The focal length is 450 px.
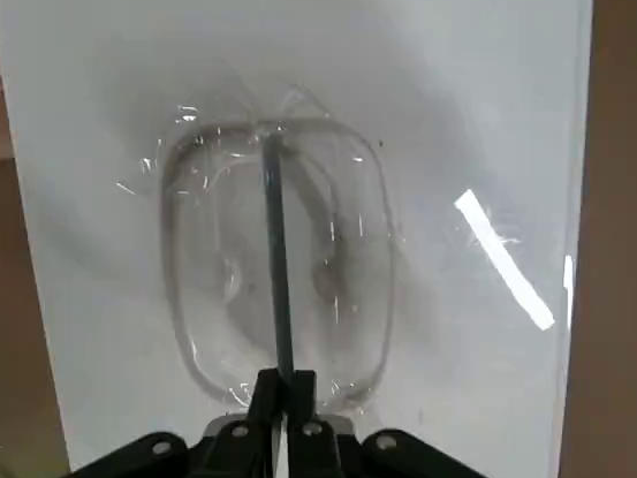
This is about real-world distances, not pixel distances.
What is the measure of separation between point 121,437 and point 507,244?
19.0 cm

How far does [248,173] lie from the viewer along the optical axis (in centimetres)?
17.8

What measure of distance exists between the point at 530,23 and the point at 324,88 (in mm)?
93

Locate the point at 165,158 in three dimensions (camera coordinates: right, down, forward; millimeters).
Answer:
(-64, -34, 185)

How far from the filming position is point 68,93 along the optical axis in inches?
6.86

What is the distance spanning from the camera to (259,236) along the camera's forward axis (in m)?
0.181

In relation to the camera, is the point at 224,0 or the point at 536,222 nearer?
the point at 224,0

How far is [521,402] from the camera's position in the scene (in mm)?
218

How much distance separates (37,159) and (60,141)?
0.013 m

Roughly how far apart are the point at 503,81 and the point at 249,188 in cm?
11.5

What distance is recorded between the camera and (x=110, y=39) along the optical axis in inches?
6.69

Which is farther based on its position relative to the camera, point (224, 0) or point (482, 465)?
point (482, 465)

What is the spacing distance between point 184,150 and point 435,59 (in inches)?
4.23

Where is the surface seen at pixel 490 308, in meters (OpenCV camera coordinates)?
(0.078, 0.031, 0.203)

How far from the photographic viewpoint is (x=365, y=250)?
189 millimetres

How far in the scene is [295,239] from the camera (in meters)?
0.188

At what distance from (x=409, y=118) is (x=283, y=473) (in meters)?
0.138

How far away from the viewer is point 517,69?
0.187m

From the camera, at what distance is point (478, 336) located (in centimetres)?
20.4

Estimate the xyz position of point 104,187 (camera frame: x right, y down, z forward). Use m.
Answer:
(-0.090, -0.022, 0.186)
